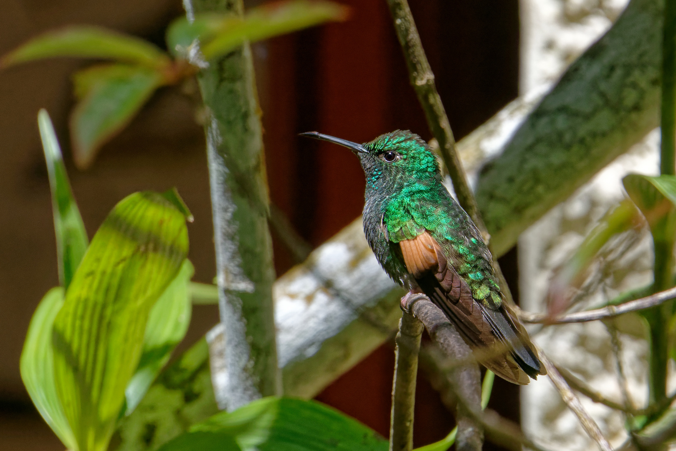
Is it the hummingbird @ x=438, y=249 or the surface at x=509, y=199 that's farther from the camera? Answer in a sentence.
Ranking the hummingbird @ x=438, y=249 and the surface at x=509, y=199 by depth, the farther comes out as the surface at x=509, y=199.
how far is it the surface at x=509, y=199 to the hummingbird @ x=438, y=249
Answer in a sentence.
distance from the surface at x=509, y=199 to the hummingbird @ x=438, y=249 is roughly 7.4 cm
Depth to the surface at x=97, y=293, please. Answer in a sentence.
Measured from the camera, the surface at x=97, y=293 is 26.5 cm away.
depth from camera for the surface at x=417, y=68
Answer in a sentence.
From the lens, the surface at x=417, y=68 is about 24.9 cm away.
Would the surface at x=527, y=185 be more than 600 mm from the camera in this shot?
no
